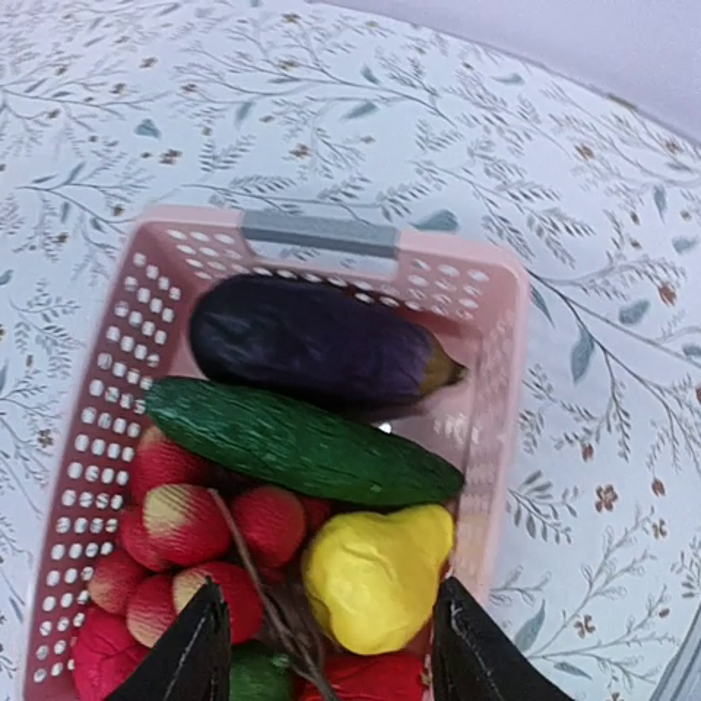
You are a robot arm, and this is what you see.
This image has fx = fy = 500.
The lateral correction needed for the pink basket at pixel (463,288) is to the right.
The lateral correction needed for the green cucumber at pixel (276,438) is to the left.
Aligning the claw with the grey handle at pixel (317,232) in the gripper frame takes 0.003 m left and 0.036 m up.
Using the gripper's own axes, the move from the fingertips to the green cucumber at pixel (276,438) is 0.021 m left, 0.044 m down and 0.120 m forward.
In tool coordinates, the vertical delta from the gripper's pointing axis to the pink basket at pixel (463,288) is 0.009 m up.
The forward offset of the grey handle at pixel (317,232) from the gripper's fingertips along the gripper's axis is 0.176 m.
